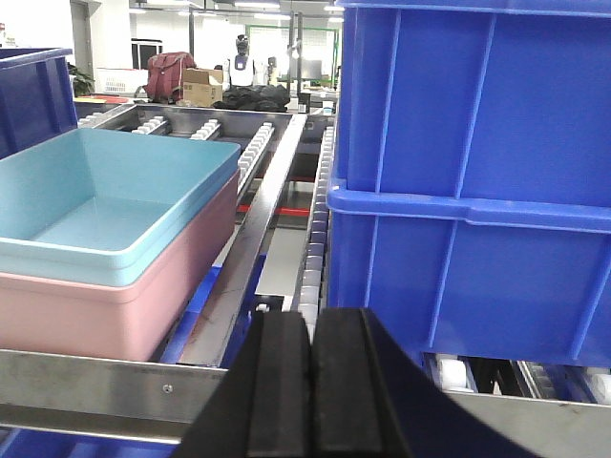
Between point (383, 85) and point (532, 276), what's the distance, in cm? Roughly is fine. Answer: 22 centimetres
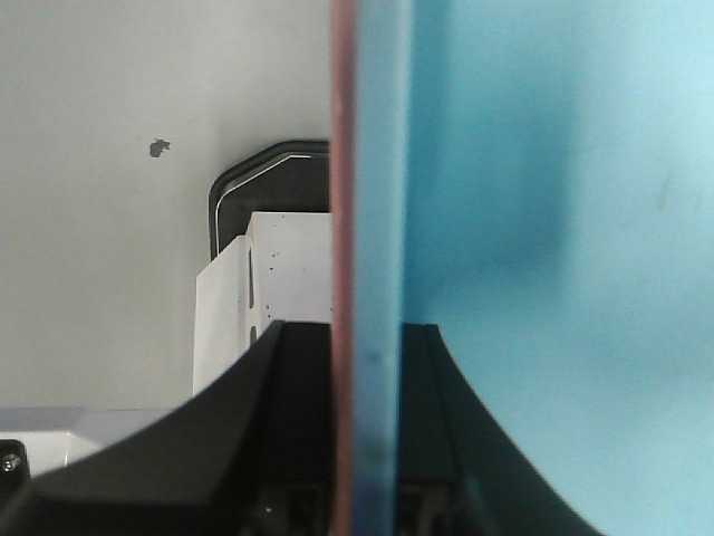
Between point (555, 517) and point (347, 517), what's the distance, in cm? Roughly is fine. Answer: 3 centimetres
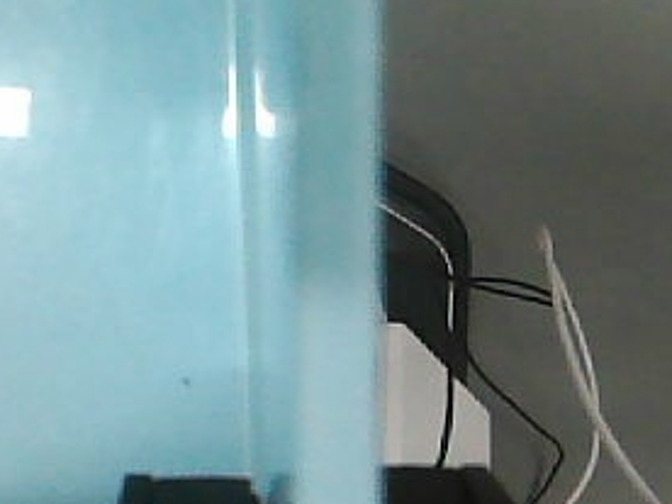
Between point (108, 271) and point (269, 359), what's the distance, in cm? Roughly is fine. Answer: 3 centimetres
